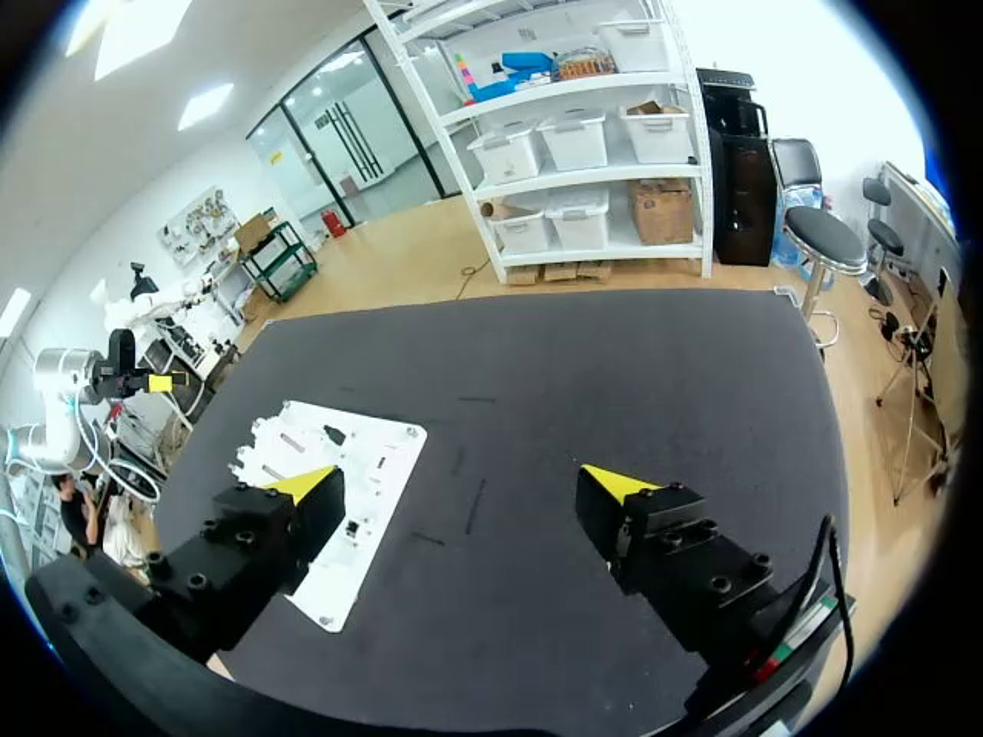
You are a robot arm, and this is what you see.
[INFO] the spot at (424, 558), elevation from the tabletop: 0.0 centimeters
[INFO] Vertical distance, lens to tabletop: 28.0 centimeters
